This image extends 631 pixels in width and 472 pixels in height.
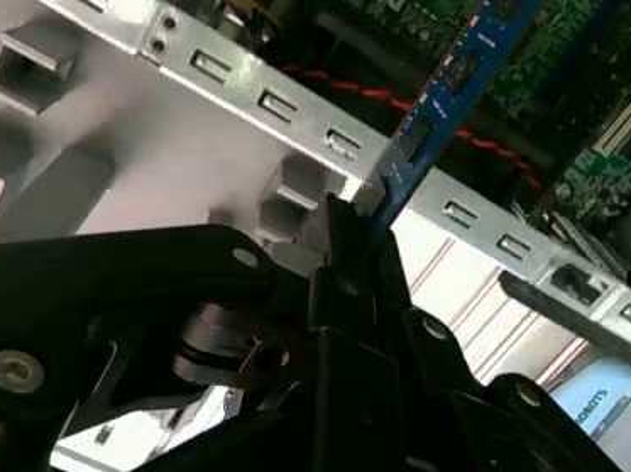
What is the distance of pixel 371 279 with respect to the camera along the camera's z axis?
14.7 cm

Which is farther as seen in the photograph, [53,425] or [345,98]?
[345,98]

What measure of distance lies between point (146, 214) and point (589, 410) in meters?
0.301

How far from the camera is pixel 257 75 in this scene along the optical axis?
195 millimetres

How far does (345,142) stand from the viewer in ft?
0.667

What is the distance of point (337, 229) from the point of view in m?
0.153

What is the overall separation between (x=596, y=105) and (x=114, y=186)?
0.253 metres

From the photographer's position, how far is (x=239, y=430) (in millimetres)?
83

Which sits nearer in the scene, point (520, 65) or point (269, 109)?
point (269, 109)

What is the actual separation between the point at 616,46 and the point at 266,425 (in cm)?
28.5

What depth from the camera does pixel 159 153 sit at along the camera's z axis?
37.6 cm

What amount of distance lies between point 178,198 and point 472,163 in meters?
0.210

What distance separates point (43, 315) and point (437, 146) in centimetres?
9.5

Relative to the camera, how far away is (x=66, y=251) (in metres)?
0.095

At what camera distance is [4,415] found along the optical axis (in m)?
0.068

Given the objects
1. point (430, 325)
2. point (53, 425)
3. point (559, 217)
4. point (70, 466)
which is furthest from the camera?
point (70, 466)

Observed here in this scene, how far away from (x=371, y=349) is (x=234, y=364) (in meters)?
0.024

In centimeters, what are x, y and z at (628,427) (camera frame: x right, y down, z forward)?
(20.7, 12.6, 43.6)

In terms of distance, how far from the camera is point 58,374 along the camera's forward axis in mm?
76

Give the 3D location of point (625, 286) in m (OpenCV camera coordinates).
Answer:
(0.104, 0.017, 0.226)

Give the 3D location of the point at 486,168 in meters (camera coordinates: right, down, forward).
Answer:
(0.056, -0.022, 0.223)

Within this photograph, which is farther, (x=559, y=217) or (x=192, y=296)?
(x=559, y=217)

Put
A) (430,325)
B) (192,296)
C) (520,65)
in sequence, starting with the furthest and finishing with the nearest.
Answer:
(520,65) > (430,325) > (192,296)
